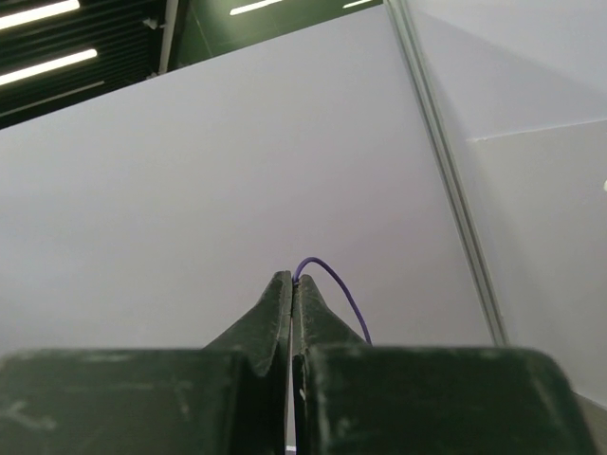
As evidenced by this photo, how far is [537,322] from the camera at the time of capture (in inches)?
36.26

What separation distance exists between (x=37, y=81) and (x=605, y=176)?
3.444 metres

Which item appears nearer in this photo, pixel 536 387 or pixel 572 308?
pixel 536 387

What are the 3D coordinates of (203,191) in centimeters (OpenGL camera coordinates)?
(-18.9, 6.7, -77.4)

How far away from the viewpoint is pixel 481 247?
38.96 inches

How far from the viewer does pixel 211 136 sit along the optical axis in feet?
2.519

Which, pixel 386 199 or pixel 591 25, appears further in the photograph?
pixel 386 199

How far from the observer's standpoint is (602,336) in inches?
30.38

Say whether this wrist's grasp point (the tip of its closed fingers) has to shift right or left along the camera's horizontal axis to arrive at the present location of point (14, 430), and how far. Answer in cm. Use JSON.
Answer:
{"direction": "left", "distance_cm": 1.7}

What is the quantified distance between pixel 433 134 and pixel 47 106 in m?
3.437

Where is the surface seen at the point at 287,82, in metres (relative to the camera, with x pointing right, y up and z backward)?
(-0.030, 0.284, -0.808)

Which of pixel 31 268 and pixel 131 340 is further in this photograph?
pixel 131 340

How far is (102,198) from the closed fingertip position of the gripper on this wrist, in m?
0.671

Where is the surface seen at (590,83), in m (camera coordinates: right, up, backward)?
(0.424, 0.212, -0.606)

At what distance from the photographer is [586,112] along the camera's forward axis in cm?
62.8

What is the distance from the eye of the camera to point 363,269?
90.9 cm

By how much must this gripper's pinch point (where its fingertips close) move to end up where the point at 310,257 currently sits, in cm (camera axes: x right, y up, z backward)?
(2.0, -4.3, -71.4)

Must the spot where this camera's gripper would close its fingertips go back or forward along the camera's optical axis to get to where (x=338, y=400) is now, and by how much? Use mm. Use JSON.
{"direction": "back", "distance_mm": 116}

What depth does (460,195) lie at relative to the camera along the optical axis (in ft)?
3.162

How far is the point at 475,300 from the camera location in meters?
1.023

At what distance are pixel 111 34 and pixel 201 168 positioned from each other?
98.66 inches

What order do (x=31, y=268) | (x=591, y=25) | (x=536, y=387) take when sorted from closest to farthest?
(x=536, y=387)
(x=591, y=25)
(x=31, y=268)

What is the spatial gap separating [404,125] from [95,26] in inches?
97.16

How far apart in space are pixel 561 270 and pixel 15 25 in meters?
2.846

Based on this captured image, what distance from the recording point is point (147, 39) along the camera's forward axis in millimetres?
2951

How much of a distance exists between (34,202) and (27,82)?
285.1 cm

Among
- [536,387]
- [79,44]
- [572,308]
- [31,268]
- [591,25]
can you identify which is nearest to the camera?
[536,387]
